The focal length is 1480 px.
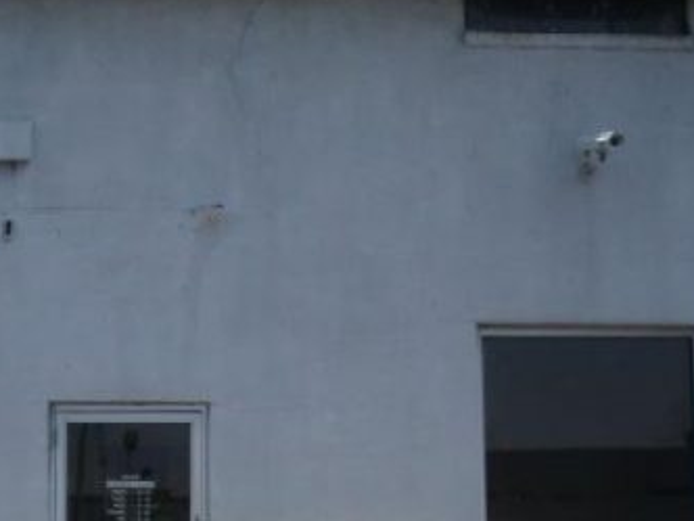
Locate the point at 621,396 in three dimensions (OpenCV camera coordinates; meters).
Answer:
(1.73, 0.86, 9.52)

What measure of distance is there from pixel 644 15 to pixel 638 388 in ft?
7.95

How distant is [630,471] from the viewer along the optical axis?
9.44 metres

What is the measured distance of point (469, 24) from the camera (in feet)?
31.8

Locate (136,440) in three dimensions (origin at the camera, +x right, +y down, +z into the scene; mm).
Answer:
(-1288, 1103, 8980)

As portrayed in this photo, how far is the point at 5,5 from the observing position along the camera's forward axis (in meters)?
9.33

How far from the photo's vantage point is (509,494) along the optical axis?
925cm

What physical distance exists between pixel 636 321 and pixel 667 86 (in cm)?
154

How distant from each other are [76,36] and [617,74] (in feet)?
11.3

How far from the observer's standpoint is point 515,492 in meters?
9.26

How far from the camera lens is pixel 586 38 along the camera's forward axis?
978 centimetres

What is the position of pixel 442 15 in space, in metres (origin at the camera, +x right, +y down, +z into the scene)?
(0.60, -1.55, 9.66)

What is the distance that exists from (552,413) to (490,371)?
1.57 ft

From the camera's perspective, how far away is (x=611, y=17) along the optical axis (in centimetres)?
990

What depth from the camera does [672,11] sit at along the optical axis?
32.7 ft

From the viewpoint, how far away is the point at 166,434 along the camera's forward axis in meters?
9.00
